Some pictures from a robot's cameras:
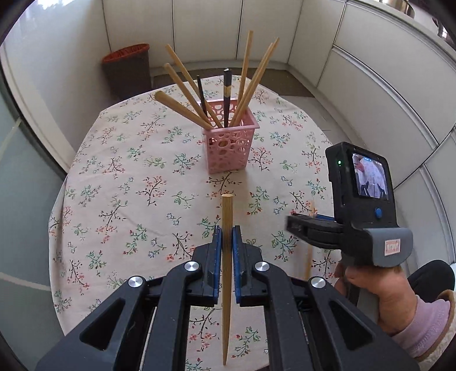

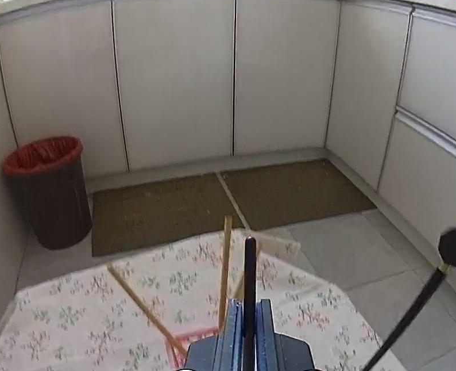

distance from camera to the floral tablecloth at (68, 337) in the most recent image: 481 mm
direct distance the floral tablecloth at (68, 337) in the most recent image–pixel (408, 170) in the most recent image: 991 mm
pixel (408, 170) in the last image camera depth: 984 mm
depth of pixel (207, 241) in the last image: 658 mm
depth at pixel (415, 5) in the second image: 810 mm
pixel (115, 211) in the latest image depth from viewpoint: 1220 mm
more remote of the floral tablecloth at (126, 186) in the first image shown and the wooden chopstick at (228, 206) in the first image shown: the floral tablecloth
